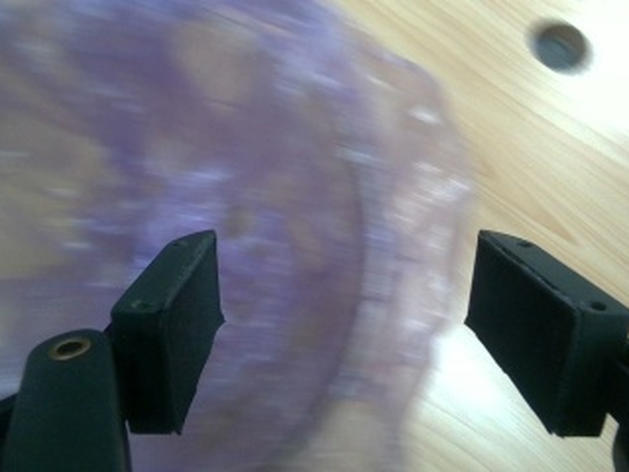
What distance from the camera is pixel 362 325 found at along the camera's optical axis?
276 mm

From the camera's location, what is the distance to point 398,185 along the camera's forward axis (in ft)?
1.00

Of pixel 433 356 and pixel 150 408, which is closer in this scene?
pixel 150 408

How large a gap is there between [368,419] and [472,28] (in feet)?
1.02

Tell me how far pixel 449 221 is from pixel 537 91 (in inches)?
5.40

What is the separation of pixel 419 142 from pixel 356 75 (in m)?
0.07

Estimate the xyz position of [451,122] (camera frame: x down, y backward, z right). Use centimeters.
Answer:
(-8.6, -32.5, 10.3)

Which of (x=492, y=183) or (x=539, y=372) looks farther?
(x=492, y=183)

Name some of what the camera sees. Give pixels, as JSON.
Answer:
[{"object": "bag", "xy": [187, 148]}]

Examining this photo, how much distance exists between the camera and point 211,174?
289 millimetres

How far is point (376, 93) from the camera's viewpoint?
0.33m

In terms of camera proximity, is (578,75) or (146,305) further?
(578,75)

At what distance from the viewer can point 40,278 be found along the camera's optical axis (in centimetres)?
26.6

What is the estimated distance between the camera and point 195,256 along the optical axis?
0.297 feet

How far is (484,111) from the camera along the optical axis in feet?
1.08

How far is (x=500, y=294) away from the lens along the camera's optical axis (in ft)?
0.31

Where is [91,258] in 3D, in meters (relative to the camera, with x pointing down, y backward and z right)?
(0.015, -0.272, -0.144)

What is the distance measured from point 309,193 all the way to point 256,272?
0.06 meters
